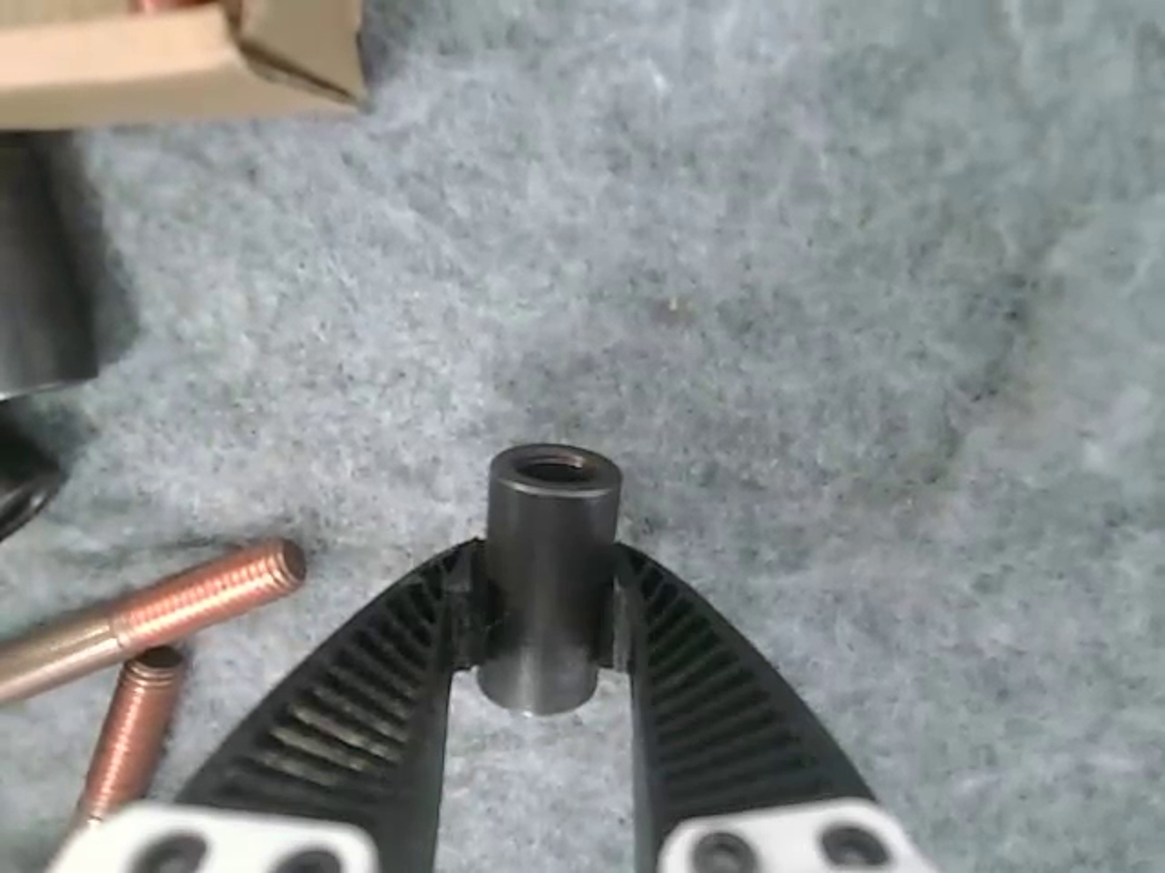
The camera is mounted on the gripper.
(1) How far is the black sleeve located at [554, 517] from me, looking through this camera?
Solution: I'd estimate 10.5 cm.
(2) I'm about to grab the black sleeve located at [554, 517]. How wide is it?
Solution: Around 1.7 cm across.
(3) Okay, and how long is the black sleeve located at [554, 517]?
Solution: Looks like 3.8 cm.
